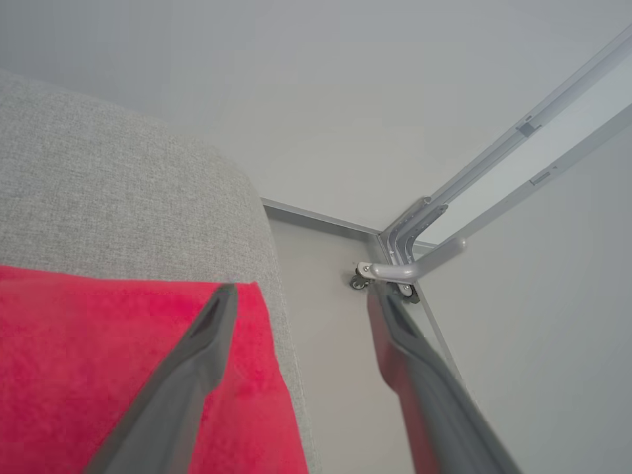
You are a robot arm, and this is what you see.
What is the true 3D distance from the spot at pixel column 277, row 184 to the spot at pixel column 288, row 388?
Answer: 54.3 cm
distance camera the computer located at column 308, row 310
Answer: can't see any computer
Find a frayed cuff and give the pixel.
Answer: no frayed cuff visible
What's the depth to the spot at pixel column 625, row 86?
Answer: 62.7 cm
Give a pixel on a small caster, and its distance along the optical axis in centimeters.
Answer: column 359, row 281, 80.0 cm
